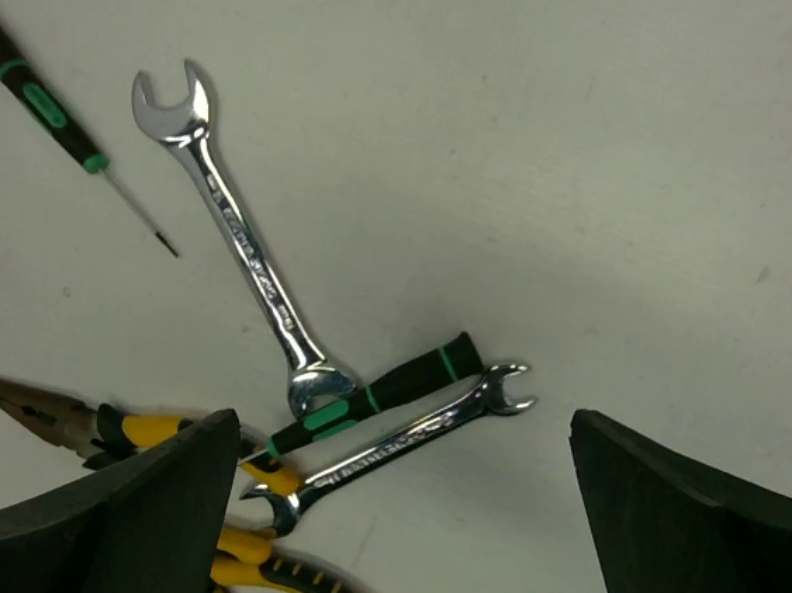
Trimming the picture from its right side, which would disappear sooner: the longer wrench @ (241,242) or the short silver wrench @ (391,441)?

the short silver wrench

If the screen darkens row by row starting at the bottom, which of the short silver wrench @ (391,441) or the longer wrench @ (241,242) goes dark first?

the short silver wrench

